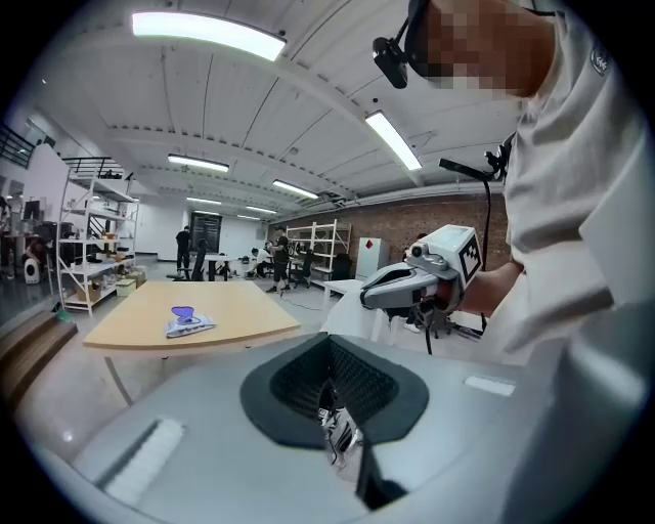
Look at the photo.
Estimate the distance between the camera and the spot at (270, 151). 2.56m.
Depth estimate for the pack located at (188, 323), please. 0.52m.
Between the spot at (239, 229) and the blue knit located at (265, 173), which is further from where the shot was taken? No blue knit in this image.
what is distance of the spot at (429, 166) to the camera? 2.34m.
